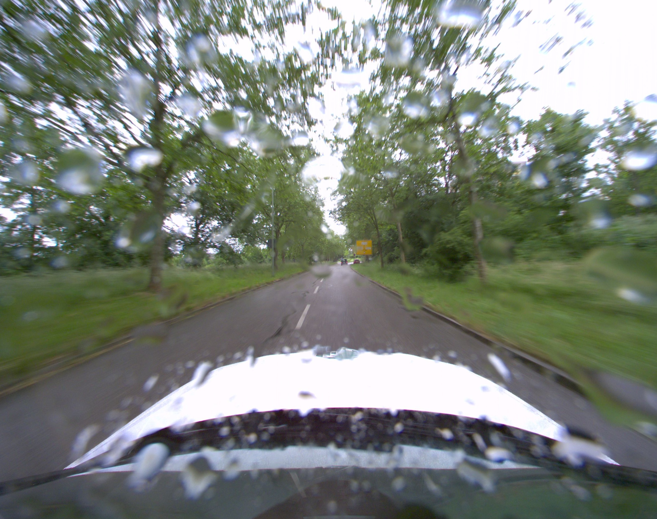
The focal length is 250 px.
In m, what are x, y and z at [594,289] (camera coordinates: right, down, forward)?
(5.87, 0.69, 5.53)

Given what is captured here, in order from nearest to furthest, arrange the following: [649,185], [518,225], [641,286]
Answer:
[641,286]
[518,225]
[649,185]

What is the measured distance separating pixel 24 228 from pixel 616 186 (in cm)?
5386

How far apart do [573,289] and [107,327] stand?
1071 centimetres

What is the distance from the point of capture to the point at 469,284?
9164mm

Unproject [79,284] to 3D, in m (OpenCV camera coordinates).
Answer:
(-9.14, 0.96, 8.86)

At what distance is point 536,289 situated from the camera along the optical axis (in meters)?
6.93

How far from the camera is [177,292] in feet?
35.0

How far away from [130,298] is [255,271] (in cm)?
1679

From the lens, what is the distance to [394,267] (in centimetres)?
2346

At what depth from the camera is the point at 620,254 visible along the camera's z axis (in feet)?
30.3

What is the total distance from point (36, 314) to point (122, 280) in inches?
139

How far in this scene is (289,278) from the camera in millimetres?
22640

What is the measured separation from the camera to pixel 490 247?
1200 cm

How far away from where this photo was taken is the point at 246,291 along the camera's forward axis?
12.6 metres

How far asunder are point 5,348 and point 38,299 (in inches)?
156

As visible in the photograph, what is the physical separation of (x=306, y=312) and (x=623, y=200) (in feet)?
105

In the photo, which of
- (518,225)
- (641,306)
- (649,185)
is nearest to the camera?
(641,306)

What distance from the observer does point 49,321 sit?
561cm

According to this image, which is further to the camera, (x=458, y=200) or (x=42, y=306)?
(x=458, y=200)

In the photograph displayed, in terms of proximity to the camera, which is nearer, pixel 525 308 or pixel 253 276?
pixel 525 308

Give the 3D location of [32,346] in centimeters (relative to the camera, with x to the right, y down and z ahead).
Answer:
(-510, 148, 417)
